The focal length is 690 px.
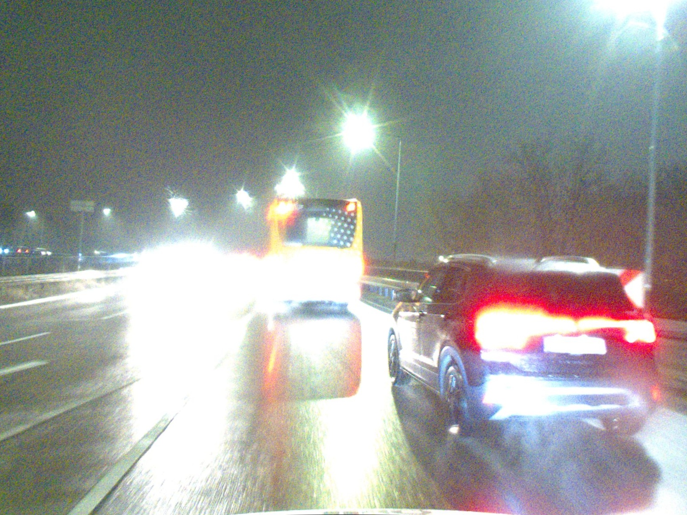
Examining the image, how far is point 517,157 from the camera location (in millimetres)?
40825

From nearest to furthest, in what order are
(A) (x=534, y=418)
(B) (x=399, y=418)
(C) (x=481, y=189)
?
(A) (x=534, y=418) < (B) (x=399, y=418) < (C) (x=481, y=189)

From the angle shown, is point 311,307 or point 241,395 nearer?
point 241,395

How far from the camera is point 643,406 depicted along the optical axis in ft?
15.4

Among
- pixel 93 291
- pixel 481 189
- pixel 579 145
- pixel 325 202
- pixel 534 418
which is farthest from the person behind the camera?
pixel 579 145

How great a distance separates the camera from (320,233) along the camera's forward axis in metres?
18.5

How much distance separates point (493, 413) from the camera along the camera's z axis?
508 centimetres

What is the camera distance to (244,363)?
1027cm

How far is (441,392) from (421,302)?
1204mm

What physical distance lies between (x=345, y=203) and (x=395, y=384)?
1042cm

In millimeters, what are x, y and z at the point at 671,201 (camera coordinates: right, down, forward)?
(16735, -2734, 35365)

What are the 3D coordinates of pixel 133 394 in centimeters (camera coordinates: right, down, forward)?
(-241, 150, 796)

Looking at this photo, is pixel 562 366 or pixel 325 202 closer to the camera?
pixel 562 366

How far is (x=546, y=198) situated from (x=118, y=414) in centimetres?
3306

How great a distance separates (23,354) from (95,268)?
30.9 meters

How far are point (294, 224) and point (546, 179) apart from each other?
21470mm

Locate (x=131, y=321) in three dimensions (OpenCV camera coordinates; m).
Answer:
(-5.09, 1.46, 16.63)

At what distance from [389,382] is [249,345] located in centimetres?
447

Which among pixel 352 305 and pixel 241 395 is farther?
pixel 352 305

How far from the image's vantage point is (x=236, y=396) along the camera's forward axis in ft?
25.9

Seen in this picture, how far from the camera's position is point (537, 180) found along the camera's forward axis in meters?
36.7

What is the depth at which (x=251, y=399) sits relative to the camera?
775cm

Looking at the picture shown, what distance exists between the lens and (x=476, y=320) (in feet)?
18.1
